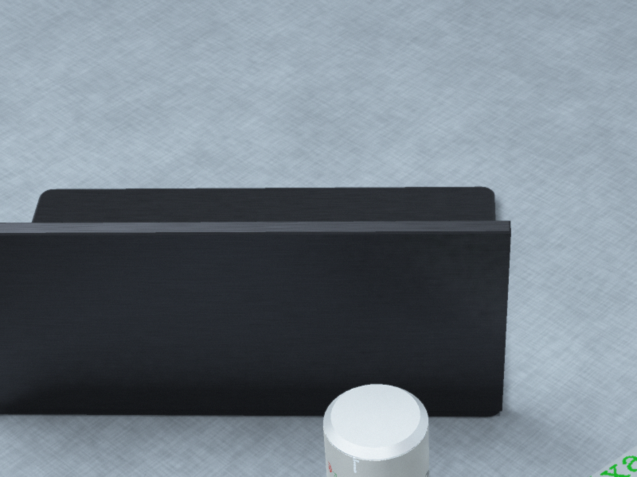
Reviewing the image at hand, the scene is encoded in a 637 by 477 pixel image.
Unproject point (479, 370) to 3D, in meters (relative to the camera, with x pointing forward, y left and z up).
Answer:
(0.981, -0.094, -0.077)

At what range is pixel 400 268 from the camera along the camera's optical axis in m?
0.888

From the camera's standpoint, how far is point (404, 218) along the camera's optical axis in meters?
1.169

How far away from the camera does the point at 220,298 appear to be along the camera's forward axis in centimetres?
92.3

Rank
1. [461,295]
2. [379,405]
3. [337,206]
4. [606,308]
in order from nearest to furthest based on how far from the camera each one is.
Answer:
[379,405] → [461,295] → [606,308] → [337,206]

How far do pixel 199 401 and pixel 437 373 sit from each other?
150 mm

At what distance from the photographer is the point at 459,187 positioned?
1.194m

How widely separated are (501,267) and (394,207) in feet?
0.986

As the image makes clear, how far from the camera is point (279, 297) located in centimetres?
91.9

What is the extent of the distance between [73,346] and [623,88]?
527 millimetres

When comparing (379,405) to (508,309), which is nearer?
(379,405)

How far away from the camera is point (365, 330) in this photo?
946 mm

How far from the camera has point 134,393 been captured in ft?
3.356

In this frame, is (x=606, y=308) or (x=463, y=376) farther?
(x=606, y=308)

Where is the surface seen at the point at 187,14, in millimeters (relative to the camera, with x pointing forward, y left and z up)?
(1420, 110, 188)

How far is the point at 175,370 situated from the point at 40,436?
0.350ft

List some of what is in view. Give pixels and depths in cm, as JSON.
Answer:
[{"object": "laptop", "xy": [253, 300], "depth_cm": 92.3}]

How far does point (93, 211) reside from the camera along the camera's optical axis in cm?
119.4
